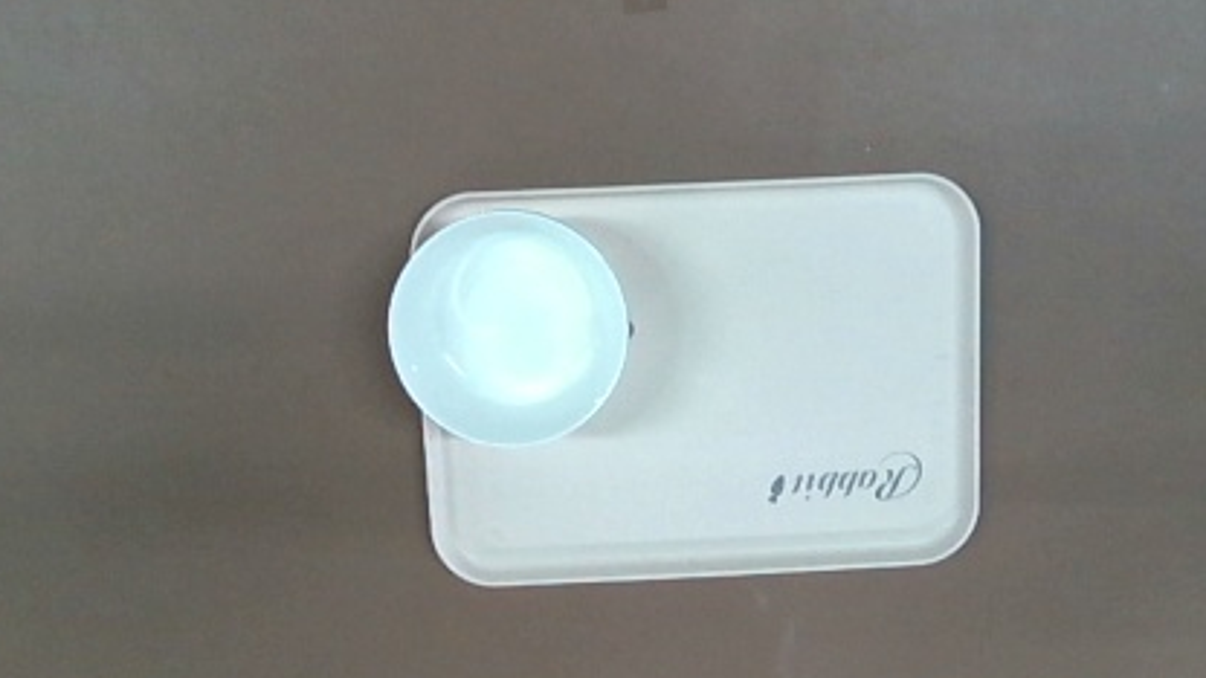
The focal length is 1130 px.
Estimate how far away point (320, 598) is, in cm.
63.5
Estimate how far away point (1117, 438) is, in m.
0.631
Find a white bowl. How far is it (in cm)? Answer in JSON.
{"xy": [511, 325], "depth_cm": 59.6}
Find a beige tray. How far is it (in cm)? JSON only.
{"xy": [839, 349], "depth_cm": 61.8}
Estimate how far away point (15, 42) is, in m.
0.587
